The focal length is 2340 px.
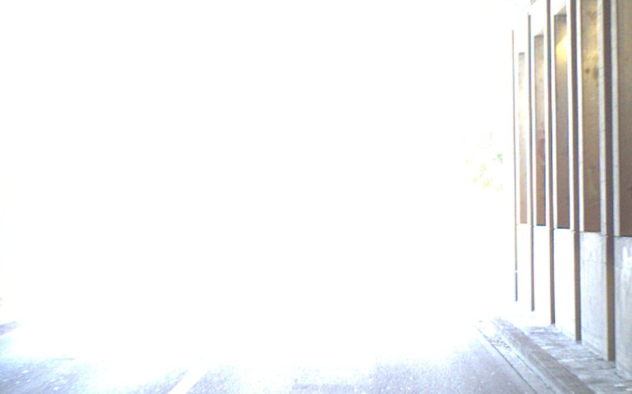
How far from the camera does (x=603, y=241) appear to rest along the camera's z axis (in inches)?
874

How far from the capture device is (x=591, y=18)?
23410 mm

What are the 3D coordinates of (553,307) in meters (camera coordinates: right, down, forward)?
(3.00, 1.39, 29.51)

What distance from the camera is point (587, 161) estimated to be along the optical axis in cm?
2539

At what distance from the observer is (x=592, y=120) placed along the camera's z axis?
23318 mm

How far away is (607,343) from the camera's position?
22.0 m

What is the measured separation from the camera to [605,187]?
22.2 metres

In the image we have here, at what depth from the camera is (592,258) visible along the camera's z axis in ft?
77.1

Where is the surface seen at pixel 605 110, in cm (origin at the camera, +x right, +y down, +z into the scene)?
(275, -83, 2223)

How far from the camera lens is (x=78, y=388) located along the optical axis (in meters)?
19.5

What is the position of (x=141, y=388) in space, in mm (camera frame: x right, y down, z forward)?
(-1449, 1586, 19448)

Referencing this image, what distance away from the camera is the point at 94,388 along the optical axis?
1954 centimetres
